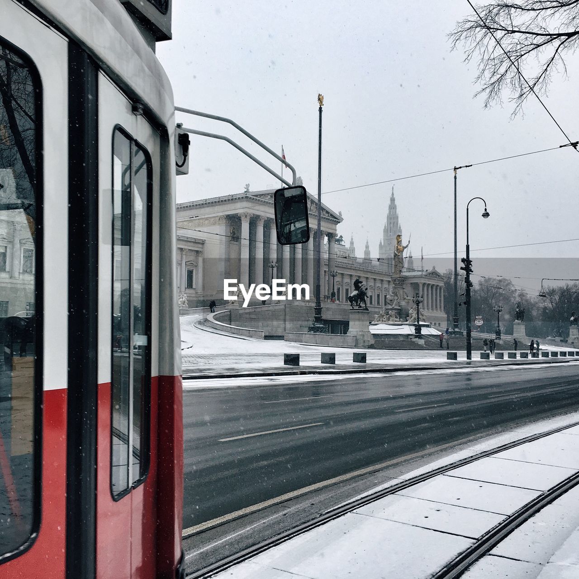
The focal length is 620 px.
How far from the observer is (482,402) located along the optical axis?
15.7 metres

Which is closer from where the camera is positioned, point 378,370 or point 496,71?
point 496,71

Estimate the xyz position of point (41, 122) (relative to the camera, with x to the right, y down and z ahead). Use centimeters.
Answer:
(-69, -46, 172)

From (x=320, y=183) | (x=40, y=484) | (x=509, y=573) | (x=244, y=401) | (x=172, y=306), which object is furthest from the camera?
(x=320, y=183)

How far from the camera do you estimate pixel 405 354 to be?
149 ft

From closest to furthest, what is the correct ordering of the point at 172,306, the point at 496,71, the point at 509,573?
the point at 172,306 → the point at 509,573 → the point at 496,71

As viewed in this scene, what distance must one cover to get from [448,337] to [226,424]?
5692 centimetres

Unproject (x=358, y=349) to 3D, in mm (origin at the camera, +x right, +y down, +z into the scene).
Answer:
(5059, 4395, 45312)

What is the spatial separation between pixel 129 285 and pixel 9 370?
2.34 feet

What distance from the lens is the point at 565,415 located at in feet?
44.4

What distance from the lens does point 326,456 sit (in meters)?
8.44

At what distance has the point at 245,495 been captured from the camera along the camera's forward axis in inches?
253

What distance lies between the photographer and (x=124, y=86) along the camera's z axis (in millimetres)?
2234

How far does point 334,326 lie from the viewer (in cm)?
7231

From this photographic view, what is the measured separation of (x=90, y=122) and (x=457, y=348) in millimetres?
61953

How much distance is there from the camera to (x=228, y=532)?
529 centimetres

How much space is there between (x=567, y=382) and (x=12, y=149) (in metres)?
25.8

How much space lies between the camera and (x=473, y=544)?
4871mm

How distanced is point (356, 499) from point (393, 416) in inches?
254

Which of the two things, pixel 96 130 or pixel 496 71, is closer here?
pixel 96 130

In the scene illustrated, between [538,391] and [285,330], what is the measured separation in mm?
38664

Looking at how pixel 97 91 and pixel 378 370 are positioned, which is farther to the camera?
pixel 378 370

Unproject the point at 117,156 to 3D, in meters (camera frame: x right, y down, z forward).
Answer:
(-0.61, -0.47, 2.18)
